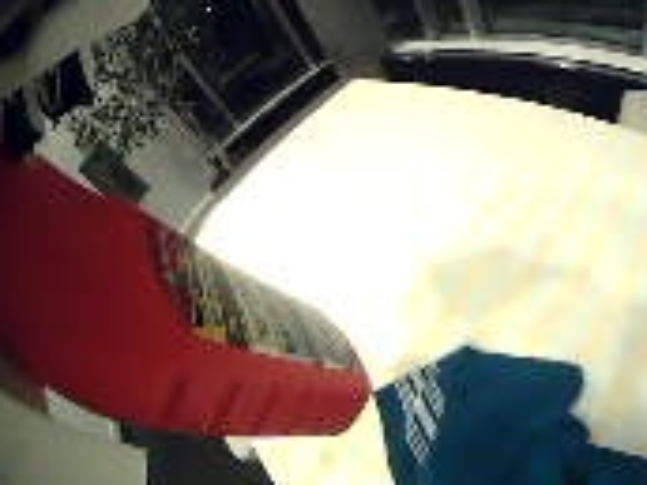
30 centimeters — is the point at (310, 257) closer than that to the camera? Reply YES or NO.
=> NO
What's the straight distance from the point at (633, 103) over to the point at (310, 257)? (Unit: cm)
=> 135 centimeters
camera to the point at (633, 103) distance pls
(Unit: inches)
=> I'd estimate 23 inches.
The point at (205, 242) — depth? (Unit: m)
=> Close to 1.07 meters.
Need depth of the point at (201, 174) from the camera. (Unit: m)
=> Roughly 3.10 meters.
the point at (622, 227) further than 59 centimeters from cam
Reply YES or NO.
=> NO
